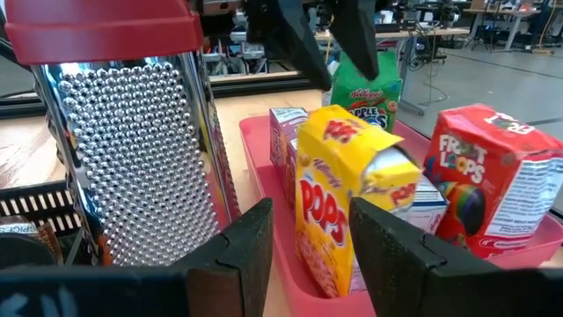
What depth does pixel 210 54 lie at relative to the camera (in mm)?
2048

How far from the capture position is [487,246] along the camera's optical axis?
0.183 m

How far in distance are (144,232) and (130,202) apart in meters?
0.020

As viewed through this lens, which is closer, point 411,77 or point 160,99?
point 160,99

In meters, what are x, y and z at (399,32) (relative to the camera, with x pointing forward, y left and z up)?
(2.308, -0.962, 1.047)

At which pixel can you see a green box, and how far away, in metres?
(365, 92), 0.304 metres

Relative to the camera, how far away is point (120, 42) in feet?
0.383

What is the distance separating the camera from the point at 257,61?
2.149 m

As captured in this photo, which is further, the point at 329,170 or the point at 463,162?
the point at 463,162

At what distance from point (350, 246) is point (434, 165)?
0.111 m

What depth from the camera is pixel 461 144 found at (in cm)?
19.4

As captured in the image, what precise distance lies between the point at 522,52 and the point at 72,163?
6.991m

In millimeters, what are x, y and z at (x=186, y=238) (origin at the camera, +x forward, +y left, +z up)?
(167, 57, -46)

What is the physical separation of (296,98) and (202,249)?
0.584 metres

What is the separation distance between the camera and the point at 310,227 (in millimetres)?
203

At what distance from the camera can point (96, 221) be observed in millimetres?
146

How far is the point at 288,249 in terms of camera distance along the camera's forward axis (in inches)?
9.92

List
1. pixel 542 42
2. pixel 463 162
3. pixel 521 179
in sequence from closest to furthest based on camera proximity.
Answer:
1. pixel 521 179
2. pixel 463 162
3. pixel 542 42
